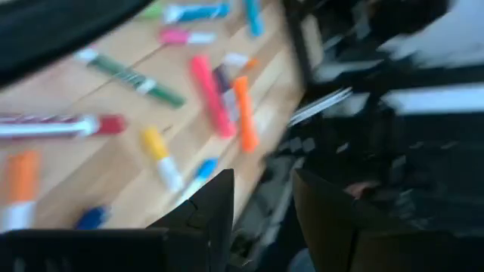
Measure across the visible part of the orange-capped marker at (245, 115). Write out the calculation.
Physical size ≈ 12.5 cm
Endpoints: (240, 76), (251, 152)
Apparent size = √((251 − 240)² + (152 − 76)²) = 77 px
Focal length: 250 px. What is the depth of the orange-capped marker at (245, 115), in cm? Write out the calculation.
Depth = focal length × physical size ÷ apparent size = 250 × 12.5 ÷ 77 = 40.6 cm
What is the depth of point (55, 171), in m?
0.196
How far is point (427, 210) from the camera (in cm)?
60.3
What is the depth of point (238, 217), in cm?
40.3
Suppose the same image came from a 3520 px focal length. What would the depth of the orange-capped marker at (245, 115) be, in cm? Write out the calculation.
Depth = focal length × physical size ÷ apparent size = 3520 × 12.5 ÷ 77 = 571.4 cm
